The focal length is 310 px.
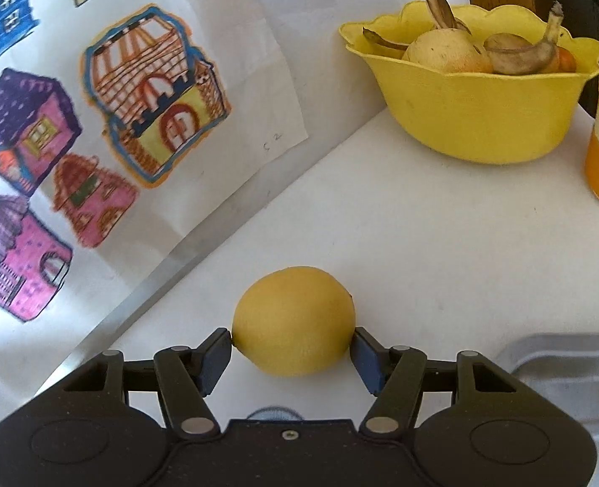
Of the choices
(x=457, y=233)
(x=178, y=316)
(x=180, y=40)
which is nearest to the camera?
(x=180, y=40)

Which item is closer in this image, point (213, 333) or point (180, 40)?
point (213, 333)

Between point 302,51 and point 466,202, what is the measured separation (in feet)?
0.549

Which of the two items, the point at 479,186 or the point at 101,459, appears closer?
the point at 101,459

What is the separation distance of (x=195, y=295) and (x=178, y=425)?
17.1cm

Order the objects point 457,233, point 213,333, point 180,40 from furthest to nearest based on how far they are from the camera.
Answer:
point 457,233, point 180,40, point 213,333

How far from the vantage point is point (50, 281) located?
0.154 meters

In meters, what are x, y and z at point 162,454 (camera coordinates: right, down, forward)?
(-0.025, 0.038, 0.043)

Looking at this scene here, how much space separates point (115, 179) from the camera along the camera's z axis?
0.529 feet

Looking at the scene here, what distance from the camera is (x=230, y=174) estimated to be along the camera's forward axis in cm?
22.2

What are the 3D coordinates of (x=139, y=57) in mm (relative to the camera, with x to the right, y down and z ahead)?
(-91, -109, 141)

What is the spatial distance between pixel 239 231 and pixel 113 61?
0.517ft

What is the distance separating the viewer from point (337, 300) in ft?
0.403

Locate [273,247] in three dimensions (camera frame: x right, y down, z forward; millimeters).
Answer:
(-19, 3, 226)

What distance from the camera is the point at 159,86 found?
6.21 inches

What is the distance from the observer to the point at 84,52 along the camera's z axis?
0.384 ft

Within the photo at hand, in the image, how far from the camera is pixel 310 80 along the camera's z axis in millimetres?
231

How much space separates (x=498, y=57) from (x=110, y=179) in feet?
0.892

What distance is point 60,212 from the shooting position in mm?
143

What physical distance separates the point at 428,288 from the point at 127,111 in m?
0.203

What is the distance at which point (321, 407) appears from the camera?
0.148 m

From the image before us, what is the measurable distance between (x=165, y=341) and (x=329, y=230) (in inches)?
5.50

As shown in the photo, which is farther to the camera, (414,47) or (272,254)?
(272,254)
